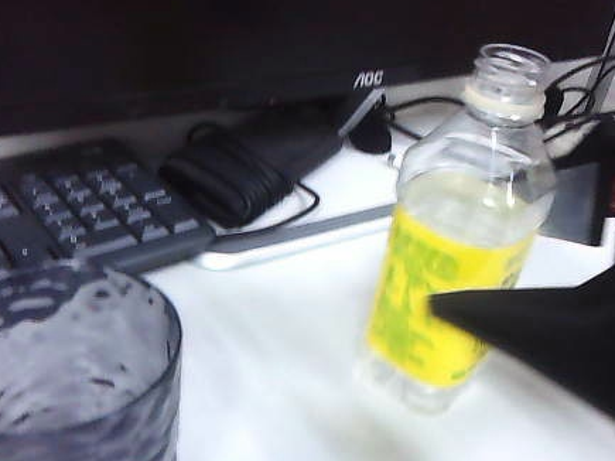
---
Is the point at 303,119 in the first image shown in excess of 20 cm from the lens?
Yes.
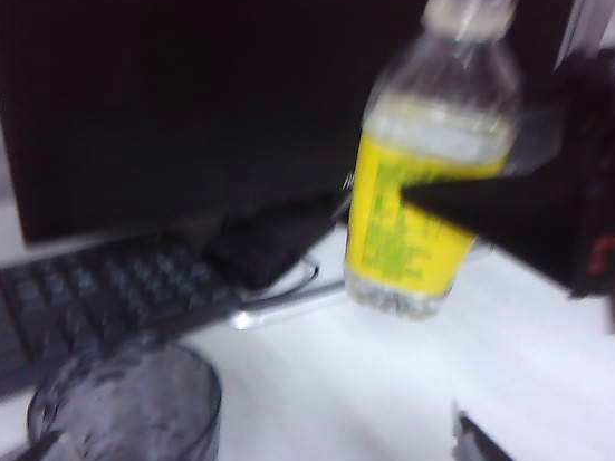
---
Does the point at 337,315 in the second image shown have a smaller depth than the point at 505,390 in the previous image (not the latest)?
No.
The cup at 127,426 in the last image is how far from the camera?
Roughly 26.6 cm.
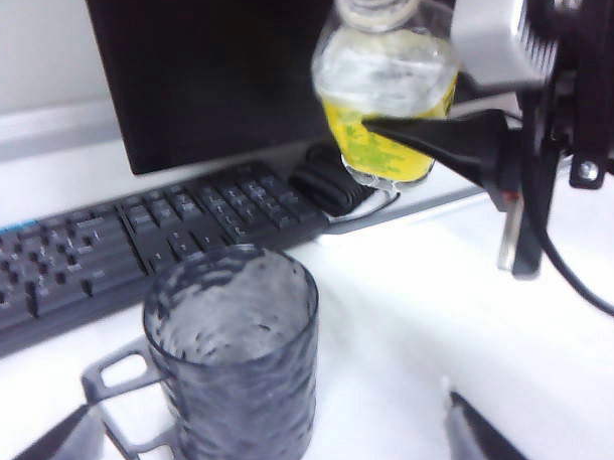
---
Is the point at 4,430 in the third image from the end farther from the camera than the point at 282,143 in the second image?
No.
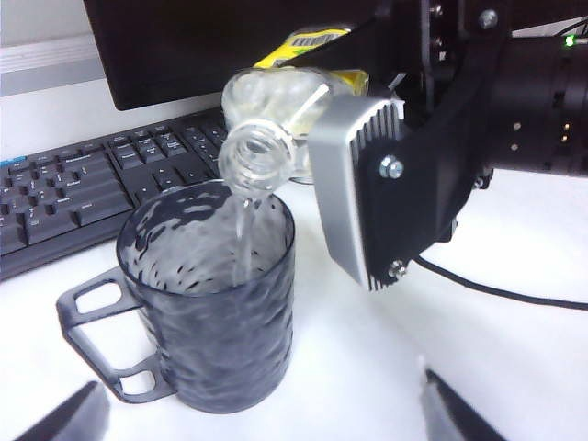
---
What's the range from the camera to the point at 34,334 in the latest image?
Roughly 25.2 cm.
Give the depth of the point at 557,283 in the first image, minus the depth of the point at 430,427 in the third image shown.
16.9 cm.
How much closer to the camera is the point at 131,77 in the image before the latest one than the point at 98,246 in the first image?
5.8 cm.
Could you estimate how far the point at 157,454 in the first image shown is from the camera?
Roughly 20.6 cm.
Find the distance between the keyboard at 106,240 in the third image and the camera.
Roughly 36.4 cm.
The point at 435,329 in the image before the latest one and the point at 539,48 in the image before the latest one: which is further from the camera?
The point at 435,329 in the image before the latest one.
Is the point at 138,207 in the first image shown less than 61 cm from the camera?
Yes.
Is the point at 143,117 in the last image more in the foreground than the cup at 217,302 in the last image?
No.
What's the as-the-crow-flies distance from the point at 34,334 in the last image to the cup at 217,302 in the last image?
Roughly 16.0 cm.
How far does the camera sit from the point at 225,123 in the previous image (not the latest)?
Roughly 34.2 cm.
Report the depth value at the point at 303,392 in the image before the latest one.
Roughly 21.4 cm.
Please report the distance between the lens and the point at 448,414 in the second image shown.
Roughly 34.7 cm.
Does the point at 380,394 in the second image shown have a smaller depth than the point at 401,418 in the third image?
No.
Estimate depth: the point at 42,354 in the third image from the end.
Roughly 32.9 cm.
